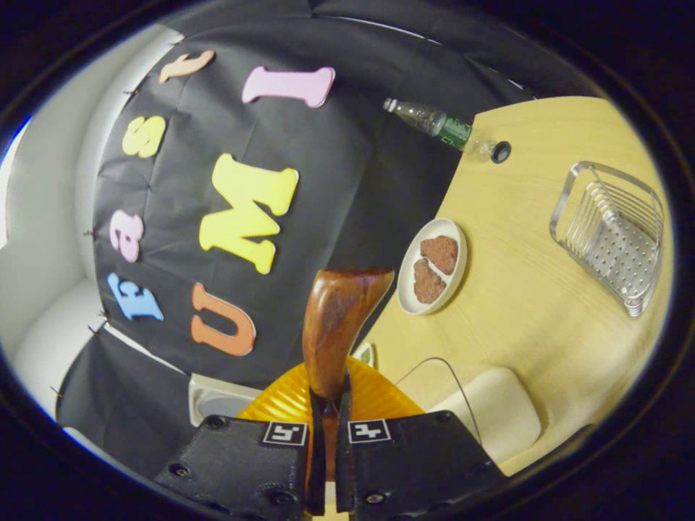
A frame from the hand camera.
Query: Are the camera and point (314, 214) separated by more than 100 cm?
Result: nope
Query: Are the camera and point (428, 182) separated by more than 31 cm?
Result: yep
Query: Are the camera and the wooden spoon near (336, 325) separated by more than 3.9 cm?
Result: yep
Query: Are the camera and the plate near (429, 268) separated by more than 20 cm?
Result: yep
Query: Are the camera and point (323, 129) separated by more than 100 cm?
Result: nope
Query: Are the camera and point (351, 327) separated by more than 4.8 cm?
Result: yep
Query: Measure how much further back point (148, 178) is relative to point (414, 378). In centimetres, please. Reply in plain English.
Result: About 21.3 cm further away.
